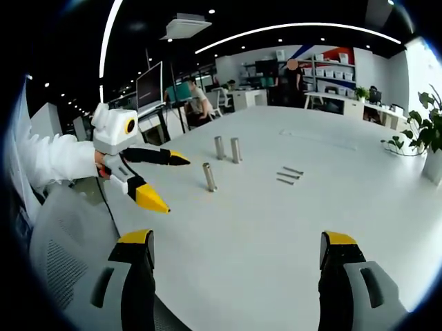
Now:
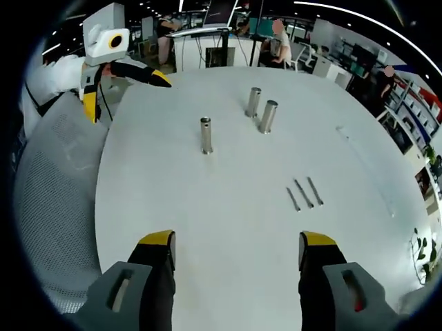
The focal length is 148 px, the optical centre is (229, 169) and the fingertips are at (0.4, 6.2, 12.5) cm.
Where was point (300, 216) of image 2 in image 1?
[295, 187]
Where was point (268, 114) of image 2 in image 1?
[235, 149]
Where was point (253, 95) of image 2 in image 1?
[217, 142]
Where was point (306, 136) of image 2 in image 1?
[266, 149]
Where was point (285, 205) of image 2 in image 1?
[283, 186]
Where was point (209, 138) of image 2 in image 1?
[212, 178]
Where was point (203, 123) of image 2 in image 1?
[205, 167]
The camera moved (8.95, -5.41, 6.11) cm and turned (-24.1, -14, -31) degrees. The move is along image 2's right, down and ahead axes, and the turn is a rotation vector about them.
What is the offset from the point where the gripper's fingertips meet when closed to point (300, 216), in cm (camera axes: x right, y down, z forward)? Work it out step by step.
In image 1: (295, 187)
Lens distortion: significant, but it mostly cancels in the depth
Without the rotation = (295, 187) rotated by (24.1, 14, 31) degrees = (337, 172)
Parallax in y = 172 - 216 = -44 px
Pixels from centre = 172 - 169 = 3 px
Depth = (focal length · move down - pixels from centre · move ahead) / parallax = (148 · (-5.41) - 3 · 6.11) / (-44) = (-800.68 - 18.33) / (-44) = -819.01 / (-44) = 18.6 cm
Right of the camera ≈ 10.3 cm
Down from the camera ≈ 6.9 cm
Offset = (right, down, depth) - fingertips = (10.3, 6.9, 18.6) - (0.4, 6.2, 12.5) = (9.9, 0.7, 6.1) cm
Would the fingertips close on that exact spot? no
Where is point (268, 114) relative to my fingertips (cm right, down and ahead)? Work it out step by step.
In image 1: (235, 149)
Lens distortion: too large to triangulate
Estimated depth ≈ 23.5 cm
Right of the camera ≈ 6.7 cm
Down from the camera ≈ -9.3 cm
Offset = (right, down, depth) - fingertips = (6.7, -9.3, 23.5) - (0.4, 6.2, 12.5) = (6.3, -15.5, 11.0) cm
Would the fingertips close on that exact spot? no
